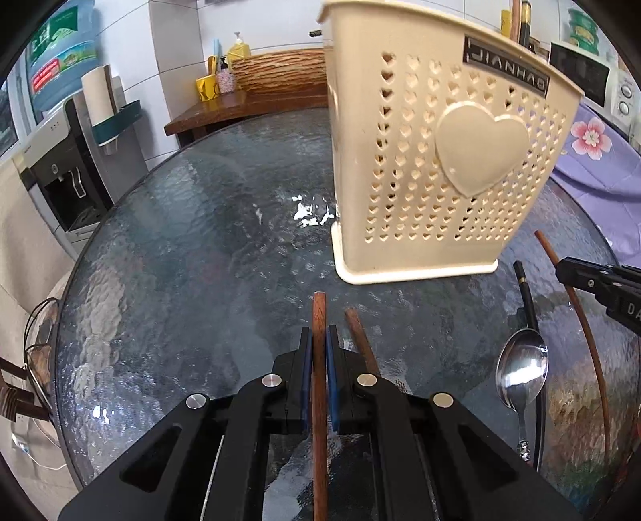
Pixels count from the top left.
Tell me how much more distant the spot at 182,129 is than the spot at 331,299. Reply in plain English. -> The spot at 182,129 is farther from the camera than the spot at 331,299 by 41.7 cm.
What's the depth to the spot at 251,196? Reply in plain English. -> From where the picture was taken, the spot at 251,196 is about 23.7 cm away.
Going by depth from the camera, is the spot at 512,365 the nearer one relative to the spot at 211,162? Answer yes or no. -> Yes.
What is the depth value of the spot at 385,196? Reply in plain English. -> The picture puts the spot at 385,196 at a depth of 10.9 cm.
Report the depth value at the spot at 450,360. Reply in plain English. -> The camera is separated from the spot at 450,360 by 12.6 cm.
